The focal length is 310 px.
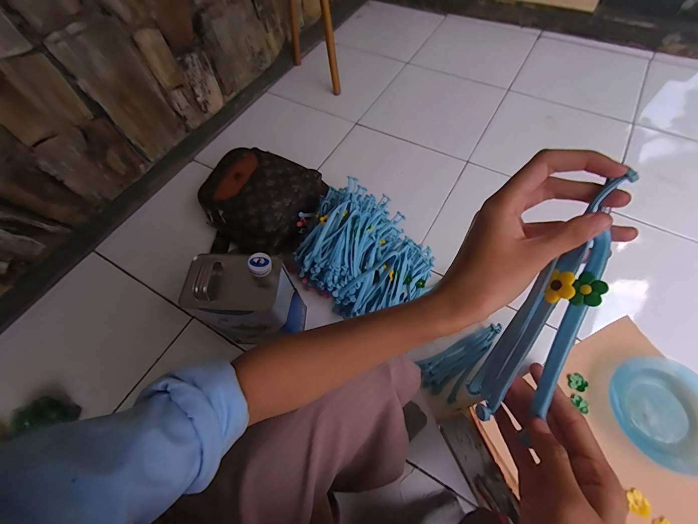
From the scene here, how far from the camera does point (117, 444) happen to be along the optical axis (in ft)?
0.611

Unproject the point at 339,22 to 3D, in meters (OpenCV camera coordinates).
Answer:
(-0.041, -1.008, 1.312)

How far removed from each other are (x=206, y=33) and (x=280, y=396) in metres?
1.036

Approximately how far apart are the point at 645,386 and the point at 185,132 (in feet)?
3.869

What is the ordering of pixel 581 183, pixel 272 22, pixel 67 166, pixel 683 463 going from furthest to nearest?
pixel 272 22 > pixel 67 166 > pixel 683 463 > pixel 581 183

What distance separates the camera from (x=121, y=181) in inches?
33.00

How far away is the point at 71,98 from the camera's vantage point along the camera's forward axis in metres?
0.686

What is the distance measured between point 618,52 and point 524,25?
34.1 centimetres

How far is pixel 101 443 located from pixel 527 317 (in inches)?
11.41

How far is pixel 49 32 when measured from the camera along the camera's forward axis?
2.020ft

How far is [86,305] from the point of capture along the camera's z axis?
2.717 ft

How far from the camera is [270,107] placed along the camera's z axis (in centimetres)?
110.6

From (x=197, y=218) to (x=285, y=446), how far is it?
87.4 centimetres

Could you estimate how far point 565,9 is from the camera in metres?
1.139

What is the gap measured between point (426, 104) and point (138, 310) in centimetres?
111.8

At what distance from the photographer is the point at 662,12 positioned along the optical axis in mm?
1033

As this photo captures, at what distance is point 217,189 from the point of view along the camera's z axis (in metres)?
0.749

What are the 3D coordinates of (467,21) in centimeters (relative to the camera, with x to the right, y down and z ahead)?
(47.4, -96.0, 124.1)

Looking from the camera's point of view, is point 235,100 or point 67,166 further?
point 235,100

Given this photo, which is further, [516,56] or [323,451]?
[516,56]

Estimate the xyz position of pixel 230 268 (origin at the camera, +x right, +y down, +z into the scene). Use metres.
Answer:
(-0.214, 0.012, 0.562)

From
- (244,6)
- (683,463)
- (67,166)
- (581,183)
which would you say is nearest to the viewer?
(581,183)

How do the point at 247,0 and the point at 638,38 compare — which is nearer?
the point at 247,0
